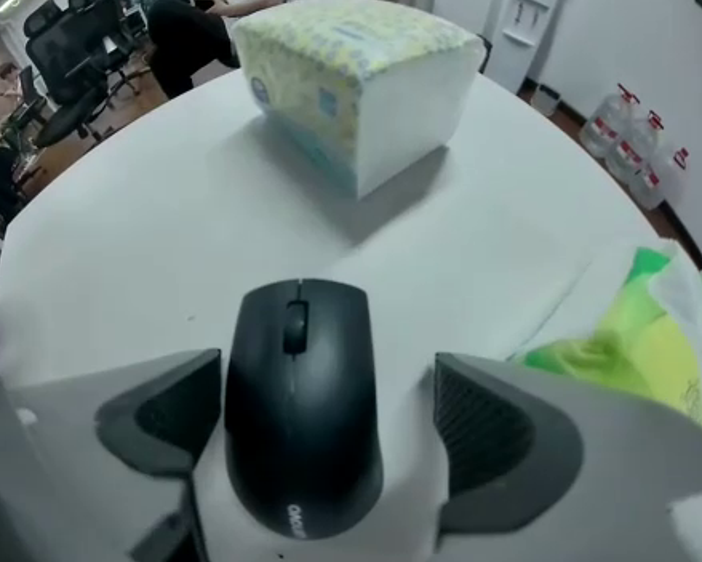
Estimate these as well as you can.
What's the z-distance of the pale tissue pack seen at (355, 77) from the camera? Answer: 0.068 metres
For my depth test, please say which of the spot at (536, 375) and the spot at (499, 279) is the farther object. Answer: The spot at (499, 279)
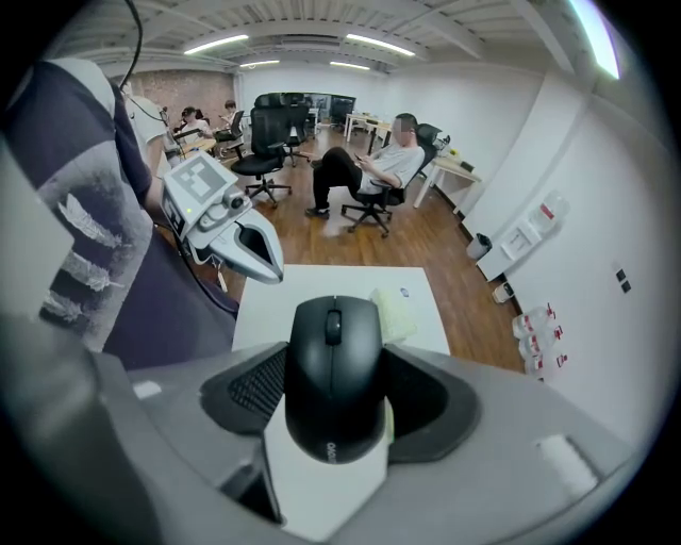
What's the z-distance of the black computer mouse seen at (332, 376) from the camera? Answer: 0.089 metres
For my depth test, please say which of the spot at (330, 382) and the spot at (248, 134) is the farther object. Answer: The spot at (248, 134)
